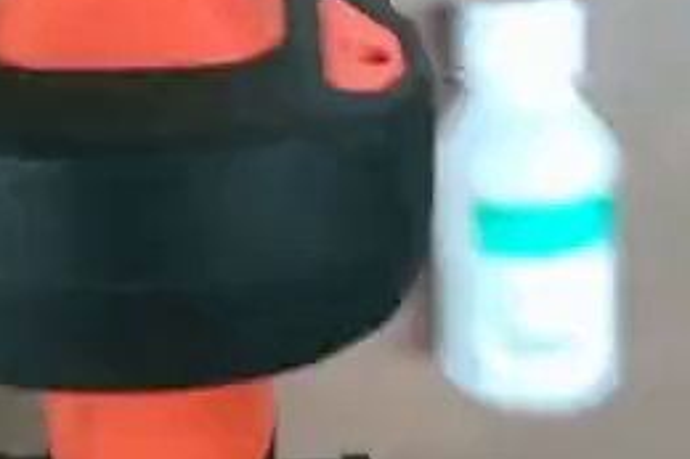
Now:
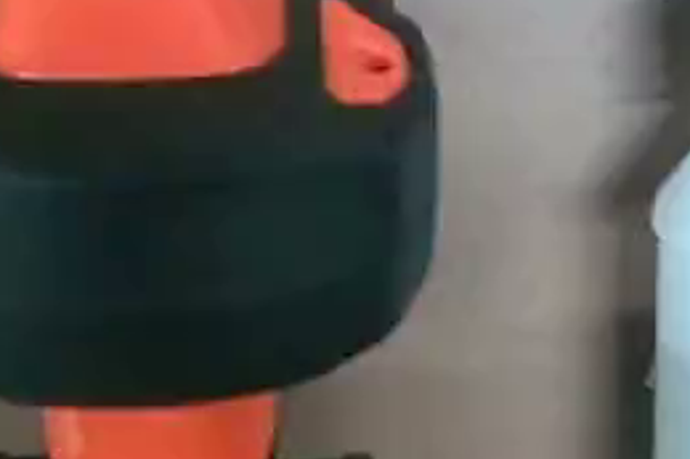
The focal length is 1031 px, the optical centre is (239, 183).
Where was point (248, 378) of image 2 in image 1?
on the gripper
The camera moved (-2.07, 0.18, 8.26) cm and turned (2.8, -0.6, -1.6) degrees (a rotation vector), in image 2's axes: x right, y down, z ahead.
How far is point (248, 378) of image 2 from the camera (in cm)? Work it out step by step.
In image 1: it moves with the camera, so can't triangulate
Depth by eye ≈ 9.0 cm
